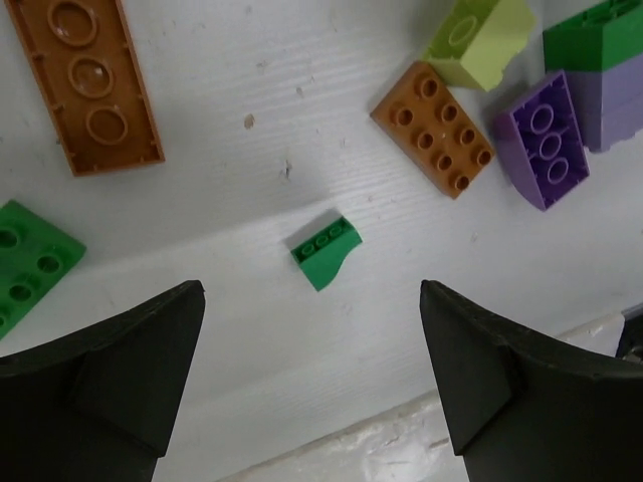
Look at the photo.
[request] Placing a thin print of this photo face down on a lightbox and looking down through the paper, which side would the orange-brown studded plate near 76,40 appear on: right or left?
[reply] right
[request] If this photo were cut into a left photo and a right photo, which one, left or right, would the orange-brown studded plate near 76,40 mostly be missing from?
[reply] right
